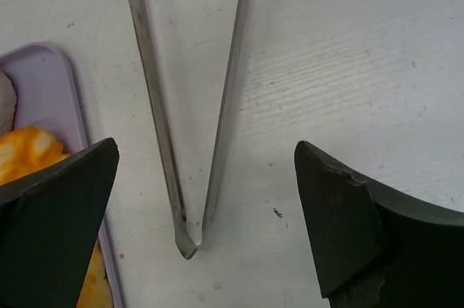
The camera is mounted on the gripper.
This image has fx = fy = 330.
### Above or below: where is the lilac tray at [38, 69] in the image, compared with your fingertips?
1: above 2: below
1

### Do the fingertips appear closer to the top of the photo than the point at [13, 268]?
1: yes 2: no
1

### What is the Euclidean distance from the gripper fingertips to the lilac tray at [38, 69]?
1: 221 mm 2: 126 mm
1

